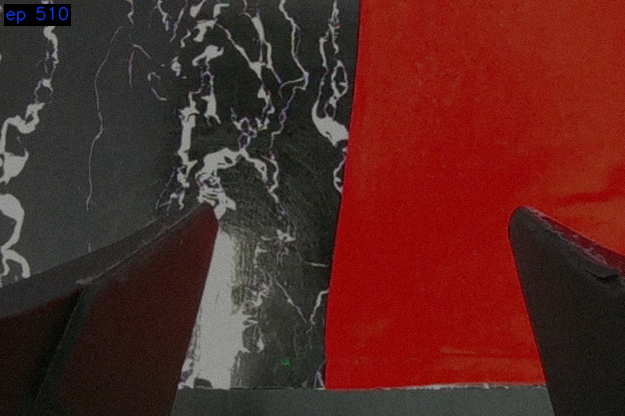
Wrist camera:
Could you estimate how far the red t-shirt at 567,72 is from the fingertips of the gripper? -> roughly 299 mm
